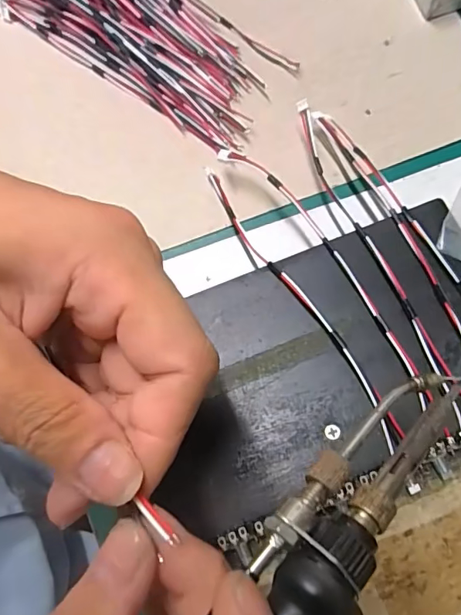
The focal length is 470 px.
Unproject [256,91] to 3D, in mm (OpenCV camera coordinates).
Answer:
(18, -134, 315)

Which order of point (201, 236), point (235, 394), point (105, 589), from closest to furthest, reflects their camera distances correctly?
point (105, 589) → point (235, 394) → point (201, 236)

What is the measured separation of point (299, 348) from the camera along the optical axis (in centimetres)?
22.5

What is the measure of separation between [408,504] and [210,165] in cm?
22.2

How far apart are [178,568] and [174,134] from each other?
0.861 ft

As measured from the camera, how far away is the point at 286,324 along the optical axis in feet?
0.756

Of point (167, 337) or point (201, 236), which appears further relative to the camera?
point (201, 236)

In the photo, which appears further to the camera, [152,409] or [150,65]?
[150,65]

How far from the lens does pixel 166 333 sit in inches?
4.97

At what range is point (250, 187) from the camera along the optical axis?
29.3 centimetres

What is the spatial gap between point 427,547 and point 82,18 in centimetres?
38.3

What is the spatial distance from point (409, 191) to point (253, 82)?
12.1 cm

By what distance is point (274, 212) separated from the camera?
0.285m

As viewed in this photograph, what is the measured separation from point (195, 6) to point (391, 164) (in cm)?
17.2

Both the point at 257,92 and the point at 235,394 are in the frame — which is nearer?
the point at 235,394

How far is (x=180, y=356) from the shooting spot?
126 millimetres

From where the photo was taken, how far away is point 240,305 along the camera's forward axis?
0.237 m

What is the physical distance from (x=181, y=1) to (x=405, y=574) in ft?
1.223

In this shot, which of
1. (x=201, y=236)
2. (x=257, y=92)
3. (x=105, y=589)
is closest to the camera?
(x=105, y=589)

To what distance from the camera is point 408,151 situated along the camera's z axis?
289 mm

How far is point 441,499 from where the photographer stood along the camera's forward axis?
0.670 ft

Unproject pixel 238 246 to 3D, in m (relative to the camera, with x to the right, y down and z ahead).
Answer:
(0.006, -0.035, 0.283)

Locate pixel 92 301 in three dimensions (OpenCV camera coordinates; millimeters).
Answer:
(-35, -1, 127)
